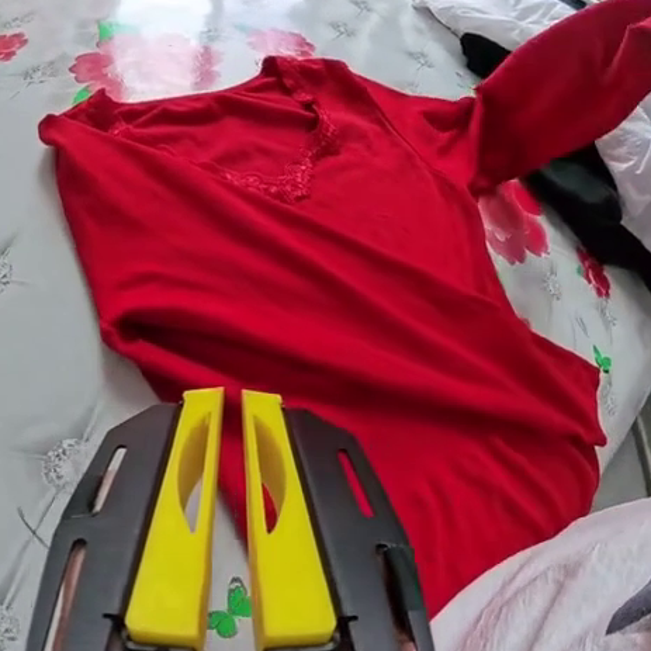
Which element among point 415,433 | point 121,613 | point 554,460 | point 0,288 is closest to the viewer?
point 121,613

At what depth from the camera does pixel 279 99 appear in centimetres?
31.2

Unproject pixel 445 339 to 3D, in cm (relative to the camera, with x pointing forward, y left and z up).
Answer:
(27.9, -8.5, -0.8)

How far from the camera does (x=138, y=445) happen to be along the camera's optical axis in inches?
3.33

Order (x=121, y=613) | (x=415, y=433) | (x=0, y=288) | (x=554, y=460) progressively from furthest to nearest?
(x=554, y=460) → (x=415, y=433) → (x=0, y=288) → (x=121, y=613)

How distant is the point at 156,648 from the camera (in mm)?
47

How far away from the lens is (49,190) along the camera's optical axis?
0.692 ft

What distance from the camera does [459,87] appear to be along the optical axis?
0.458 meters

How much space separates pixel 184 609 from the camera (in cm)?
5.3

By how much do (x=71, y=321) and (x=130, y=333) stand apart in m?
0.037

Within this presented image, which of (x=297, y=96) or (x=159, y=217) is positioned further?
(x=297, y=96)

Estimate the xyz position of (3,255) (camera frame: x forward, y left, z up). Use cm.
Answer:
(18.4, 18.8, 5.1)

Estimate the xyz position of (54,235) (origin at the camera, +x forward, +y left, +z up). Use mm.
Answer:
(202, 161, 62)

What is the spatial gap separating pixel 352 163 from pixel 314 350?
6.53 inches

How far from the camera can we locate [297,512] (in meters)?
0.078

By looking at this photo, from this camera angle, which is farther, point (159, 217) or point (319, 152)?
point (319, 152)

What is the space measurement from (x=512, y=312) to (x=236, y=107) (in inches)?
10.66

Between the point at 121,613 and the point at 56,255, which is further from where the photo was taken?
the point at 56,255

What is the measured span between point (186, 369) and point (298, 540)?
0.145 m

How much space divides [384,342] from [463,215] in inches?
5.88

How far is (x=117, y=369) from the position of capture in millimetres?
191

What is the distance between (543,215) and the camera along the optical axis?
16.13 inches

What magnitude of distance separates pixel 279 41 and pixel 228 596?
476 millimetres
